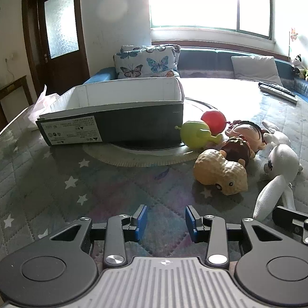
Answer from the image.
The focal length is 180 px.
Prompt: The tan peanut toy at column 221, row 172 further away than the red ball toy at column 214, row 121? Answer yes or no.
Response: No

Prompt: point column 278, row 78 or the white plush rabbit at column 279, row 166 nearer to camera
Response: The white plush rabbit at column 279, row 166

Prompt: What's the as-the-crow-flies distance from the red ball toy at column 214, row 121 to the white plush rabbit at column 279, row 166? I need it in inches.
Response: 5.5 inches

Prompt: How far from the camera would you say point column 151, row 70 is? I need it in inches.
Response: 59.4 inches

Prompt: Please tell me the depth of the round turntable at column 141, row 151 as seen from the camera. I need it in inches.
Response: 10.8 inches

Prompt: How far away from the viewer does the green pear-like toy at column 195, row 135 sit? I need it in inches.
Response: 10.3 inches

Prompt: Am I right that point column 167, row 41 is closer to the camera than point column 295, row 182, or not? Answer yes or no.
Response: No

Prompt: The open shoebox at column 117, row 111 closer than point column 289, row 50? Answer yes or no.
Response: Yes

